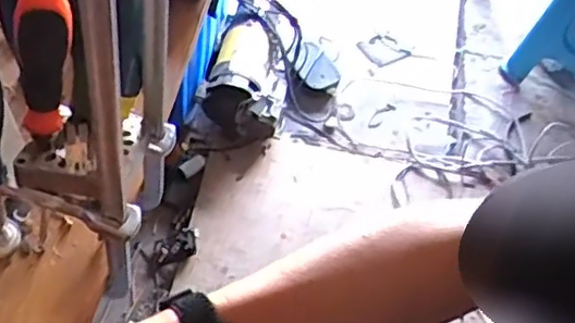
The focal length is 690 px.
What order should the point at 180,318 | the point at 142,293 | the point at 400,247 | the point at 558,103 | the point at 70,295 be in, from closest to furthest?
1. the point at 180,318
2. the point at 400,247
3. the point at 70,295
4. the point at 142,293
5. the point at 558,103

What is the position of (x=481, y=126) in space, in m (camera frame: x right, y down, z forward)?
(0.420, -0.077, 1.571)

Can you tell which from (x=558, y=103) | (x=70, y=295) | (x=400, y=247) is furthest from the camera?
(x=558, y=103)

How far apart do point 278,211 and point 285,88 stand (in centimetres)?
28.8

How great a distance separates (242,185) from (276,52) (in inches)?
13.16

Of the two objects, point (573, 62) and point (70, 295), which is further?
point (573, 62)

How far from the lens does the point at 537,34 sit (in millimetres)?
1528

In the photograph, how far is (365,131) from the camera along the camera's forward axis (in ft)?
5.156

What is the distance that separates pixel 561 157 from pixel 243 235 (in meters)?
0.707

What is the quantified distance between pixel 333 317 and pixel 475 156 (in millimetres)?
1145

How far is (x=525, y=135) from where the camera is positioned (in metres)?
1.555

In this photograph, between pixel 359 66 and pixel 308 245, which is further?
pixel 359 66

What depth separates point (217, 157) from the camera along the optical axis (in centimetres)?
144.6

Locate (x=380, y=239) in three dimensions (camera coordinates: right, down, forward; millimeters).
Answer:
(55, 47, 422)

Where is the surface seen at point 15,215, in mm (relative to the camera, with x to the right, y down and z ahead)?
(-206, 42, 502)

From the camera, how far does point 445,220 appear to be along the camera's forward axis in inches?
58.12

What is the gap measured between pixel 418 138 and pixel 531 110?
263 mm

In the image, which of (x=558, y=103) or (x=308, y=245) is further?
(x=558, y=103)

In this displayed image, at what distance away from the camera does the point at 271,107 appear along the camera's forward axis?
1.442 meters

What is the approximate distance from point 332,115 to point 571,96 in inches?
20.36

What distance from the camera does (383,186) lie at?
1470mm

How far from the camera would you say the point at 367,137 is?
1.563 m

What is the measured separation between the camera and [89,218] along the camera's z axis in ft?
1.418
